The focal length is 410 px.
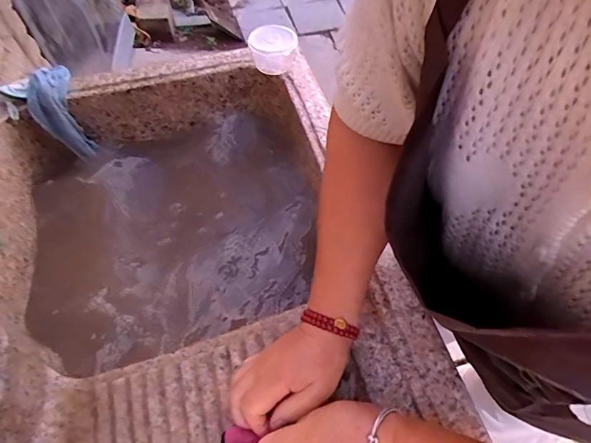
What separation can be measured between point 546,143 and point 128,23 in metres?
1.994

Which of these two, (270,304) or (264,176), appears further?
(264,176)

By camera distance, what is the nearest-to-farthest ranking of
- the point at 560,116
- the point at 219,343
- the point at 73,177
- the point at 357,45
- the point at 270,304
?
1. the point at 560,116
2. the point at 357,45
3. the point at 219,343
4. the point at 270,304
5. the point at 73,177

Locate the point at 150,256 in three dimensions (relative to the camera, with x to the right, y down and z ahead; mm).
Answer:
(-225, 55, 633)

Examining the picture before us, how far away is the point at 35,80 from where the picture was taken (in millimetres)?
650

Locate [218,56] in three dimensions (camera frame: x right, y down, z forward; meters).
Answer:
(-0.128, -0.274, 0.681)

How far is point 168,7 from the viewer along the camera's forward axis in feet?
6.339

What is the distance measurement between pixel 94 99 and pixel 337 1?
191.9cm

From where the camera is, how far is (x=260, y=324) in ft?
1.604

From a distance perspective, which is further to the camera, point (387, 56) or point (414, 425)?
point (414, 425)

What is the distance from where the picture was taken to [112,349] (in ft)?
1.772

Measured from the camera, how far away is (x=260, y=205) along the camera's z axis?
0.653m

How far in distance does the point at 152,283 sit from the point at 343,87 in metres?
0.415

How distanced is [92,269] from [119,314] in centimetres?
8.8

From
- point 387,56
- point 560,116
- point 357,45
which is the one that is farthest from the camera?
point 357,45

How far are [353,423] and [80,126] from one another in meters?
0.617

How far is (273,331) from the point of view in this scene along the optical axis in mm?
479

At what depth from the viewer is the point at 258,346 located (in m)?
0.473

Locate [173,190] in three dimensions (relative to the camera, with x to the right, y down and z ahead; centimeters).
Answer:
(-20.9, -5.3, 69.7)

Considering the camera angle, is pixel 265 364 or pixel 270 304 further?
pixel 270 304

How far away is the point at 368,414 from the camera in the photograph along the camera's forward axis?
1.174 feet

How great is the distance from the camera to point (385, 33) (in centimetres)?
25.1

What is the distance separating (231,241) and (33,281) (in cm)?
29.0
